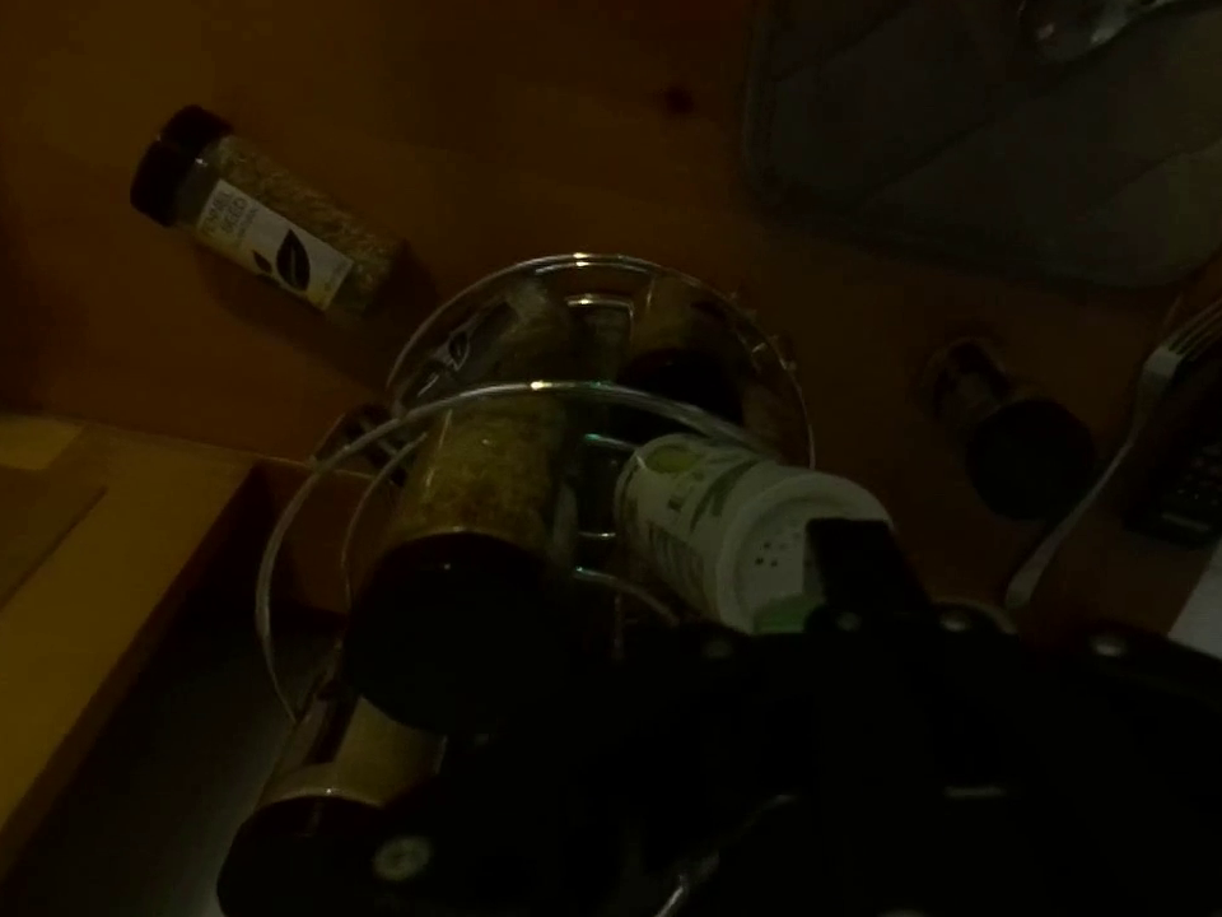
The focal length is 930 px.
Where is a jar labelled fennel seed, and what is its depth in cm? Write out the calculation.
Pixel: (213, 186)
Opposite edges: (237, 263), (291, 174)
Span in the image = √((291 − 237)² + (263 − 174)²) = 104 px
True span ≈ 3.9 cm
Distance = focal length × true span ÷ span in the image = 930 × 3.9 ÷ 104 = 34.9 cm
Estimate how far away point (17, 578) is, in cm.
33.6
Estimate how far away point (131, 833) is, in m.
0.379
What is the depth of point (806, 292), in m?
0.402
